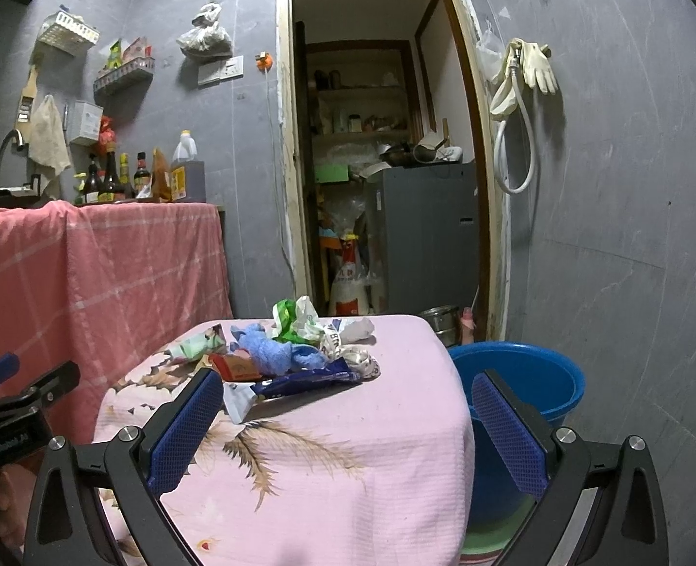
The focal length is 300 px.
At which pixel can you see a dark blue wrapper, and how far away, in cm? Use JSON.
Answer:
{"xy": [308, 380], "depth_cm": 29.7}

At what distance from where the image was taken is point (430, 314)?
1236 millimetres

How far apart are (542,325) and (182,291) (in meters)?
1.108

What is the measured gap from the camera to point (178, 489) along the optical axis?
0.572ft

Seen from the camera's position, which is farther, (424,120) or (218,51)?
(424,120)

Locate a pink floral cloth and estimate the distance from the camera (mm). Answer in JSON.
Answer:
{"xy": [337, 445], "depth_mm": 229}

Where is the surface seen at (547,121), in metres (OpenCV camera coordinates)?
(0.644, -0.516, 0.692)

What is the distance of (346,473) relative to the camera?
212mm

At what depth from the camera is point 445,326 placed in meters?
1.185

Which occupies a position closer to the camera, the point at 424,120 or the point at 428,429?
the point at 428,429

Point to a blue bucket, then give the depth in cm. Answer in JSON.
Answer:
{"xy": [522, 387], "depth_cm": 49.4}

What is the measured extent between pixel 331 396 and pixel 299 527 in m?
0.161

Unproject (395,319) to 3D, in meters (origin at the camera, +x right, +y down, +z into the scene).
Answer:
(0.084, 0.065, 0.523)

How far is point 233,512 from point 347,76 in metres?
2.525

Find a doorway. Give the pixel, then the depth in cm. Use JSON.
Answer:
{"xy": [386, 178], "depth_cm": 125.2}

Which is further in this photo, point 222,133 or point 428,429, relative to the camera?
point 222,133

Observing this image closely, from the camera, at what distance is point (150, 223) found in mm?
475

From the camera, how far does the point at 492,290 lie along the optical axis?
3.385ft

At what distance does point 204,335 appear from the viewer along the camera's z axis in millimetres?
400

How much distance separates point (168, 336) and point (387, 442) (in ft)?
1.578

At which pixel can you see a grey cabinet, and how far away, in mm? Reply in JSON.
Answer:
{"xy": [425, 237], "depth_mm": 1323}

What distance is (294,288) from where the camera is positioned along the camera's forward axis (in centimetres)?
97.6

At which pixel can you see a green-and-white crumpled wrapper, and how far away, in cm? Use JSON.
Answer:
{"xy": [296, 322], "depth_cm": 38.6}
